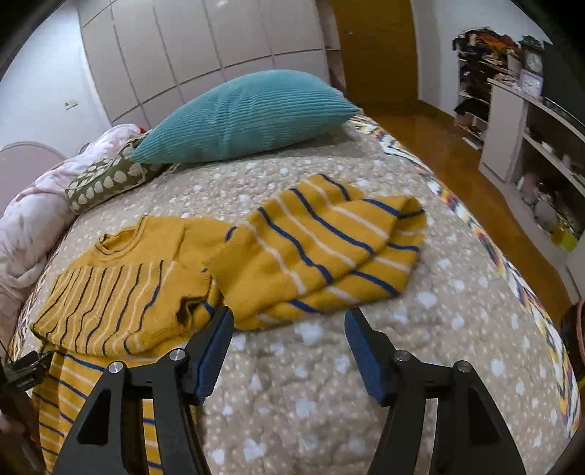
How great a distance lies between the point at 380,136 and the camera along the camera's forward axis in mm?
377

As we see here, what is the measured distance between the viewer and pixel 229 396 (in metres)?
0.137

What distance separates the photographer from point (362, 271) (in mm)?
166

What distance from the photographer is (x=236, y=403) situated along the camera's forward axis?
0.435 feet

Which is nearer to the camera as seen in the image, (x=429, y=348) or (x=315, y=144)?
(x=429, y=348)

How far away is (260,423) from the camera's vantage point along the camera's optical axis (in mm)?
120

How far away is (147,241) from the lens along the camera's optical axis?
266mm

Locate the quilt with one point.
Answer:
[329,384]

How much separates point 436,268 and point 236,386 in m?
0.193

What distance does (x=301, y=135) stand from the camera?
331mm

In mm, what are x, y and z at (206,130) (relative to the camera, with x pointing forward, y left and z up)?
(324, 141, 205)

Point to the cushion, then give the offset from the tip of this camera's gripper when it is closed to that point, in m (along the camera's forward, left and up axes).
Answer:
[241, 117], offset (0.183, 0.077, 0.253)

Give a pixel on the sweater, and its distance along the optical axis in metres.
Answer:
(293,252), 0.185 metres

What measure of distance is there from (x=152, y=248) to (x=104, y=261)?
115mm

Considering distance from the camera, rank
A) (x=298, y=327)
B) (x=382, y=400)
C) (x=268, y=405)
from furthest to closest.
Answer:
(x=298, y=327)
(x=268, y=405)
(x=382, y=400)

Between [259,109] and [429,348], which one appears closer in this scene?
[429,348]

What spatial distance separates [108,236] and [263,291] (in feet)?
1.166

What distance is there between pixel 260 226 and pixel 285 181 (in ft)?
0.362

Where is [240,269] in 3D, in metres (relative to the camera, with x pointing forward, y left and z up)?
(0.186, 0.040, -0.015)

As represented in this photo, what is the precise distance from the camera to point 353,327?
102 millimetres
